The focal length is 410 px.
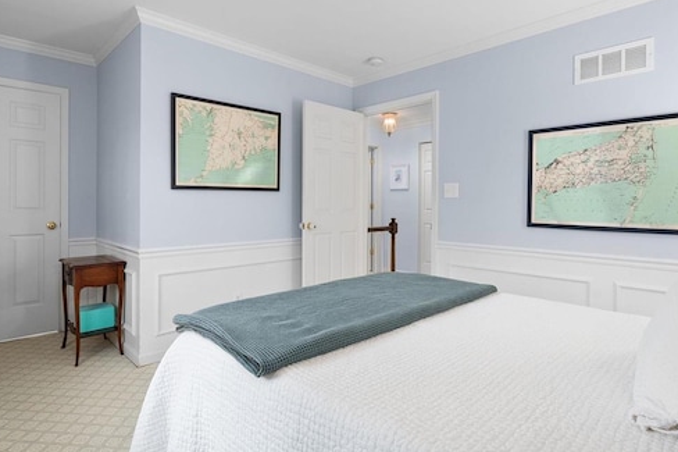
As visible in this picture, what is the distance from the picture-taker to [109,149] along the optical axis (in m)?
3.35

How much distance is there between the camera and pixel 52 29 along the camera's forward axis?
2938 mm

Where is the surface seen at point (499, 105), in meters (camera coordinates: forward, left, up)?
(3.29, -1.27, 0.97)

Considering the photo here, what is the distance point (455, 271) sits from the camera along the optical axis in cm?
360

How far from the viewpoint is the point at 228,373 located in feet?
4.02

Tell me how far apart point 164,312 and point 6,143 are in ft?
6.48

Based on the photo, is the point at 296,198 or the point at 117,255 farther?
the point at 296,198

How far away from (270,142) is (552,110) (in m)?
2.25

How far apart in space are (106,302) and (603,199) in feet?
12.4

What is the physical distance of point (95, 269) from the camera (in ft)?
9.65

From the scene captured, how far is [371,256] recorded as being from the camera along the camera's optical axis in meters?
6.37

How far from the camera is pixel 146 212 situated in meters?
2.88

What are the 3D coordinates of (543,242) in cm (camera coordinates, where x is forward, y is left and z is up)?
(314, -150, -11)

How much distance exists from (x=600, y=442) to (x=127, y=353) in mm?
3134

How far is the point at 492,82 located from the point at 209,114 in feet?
7.52

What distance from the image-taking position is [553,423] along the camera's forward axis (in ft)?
3.03

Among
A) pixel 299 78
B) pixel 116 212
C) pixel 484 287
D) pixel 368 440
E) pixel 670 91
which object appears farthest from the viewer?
pixel 299 78

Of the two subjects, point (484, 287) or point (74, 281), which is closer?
point (484, 287)

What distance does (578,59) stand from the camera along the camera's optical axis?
2923 millimetres

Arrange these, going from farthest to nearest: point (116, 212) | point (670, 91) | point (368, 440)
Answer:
point (116, 212) > point (670, 91) > point (368, 440)

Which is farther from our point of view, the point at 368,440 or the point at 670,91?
the point at 670,91

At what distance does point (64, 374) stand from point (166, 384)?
187cm

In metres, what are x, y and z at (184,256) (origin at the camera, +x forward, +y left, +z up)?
(3.10, 1.20, -0.23)
